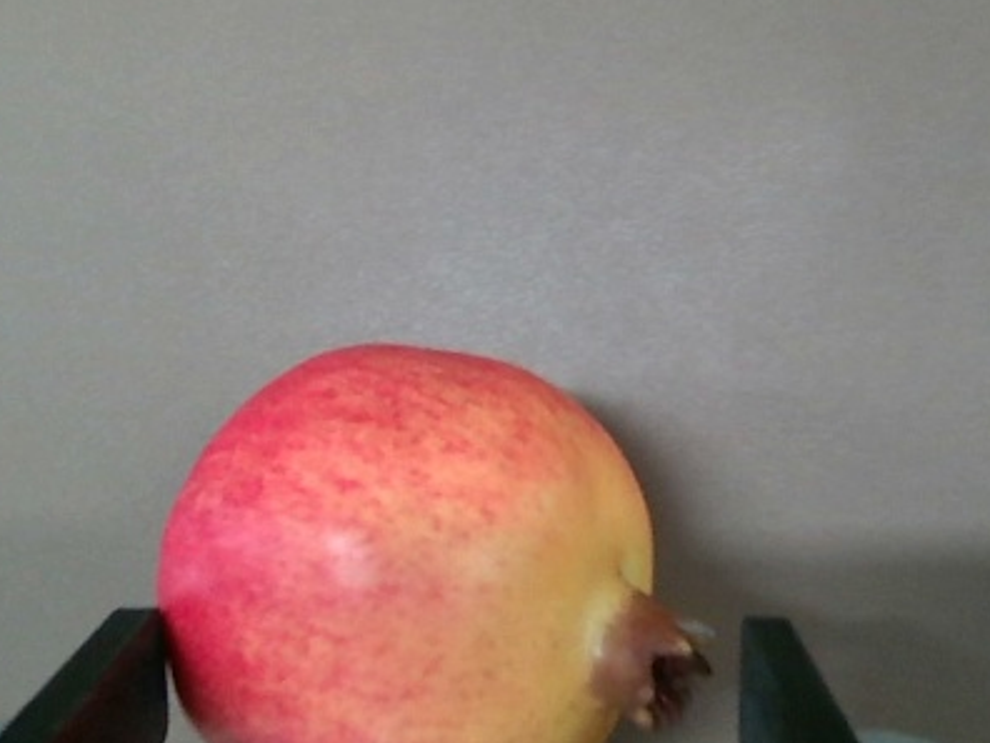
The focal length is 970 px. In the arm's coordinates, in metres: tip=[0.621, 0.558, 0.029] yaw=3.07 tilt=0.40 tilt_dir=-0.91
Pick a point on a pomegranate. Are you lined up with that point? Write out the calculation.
Pomegranate: at (418, 629)
Spot straight below the gripper: (465, 636)
Error right in the image ≈ 0.006 m (measured parallel to the ground, though from here the point appears left of the landing spot)
Error up in the image ≈ 0.007 m
Image right, in the arm's axes = (cos(yaw), sin(yaw)) = (cos(3.07), sin(3.07)) = (-0.997, 0.072)
Image up, in the arm's axes = (-sin(yaw), cos(yaw)) = (-0.072, -0.997)
Move = error right × image right + error up × image up = 0.006 × (-0.997, 0.072) + 0.007 × (-0.072, -0.997) = (-0.006, -0.007) m
New position = tip + move = (0.621, 0.558) + (-0.006, -0.007) = (0.615, 0.551) m
Distance to move = √((-0.006)² + (-0.007)²) = 0.009 m
Lined up (within 0.02 m)? 0.009 < 0.02, so yes
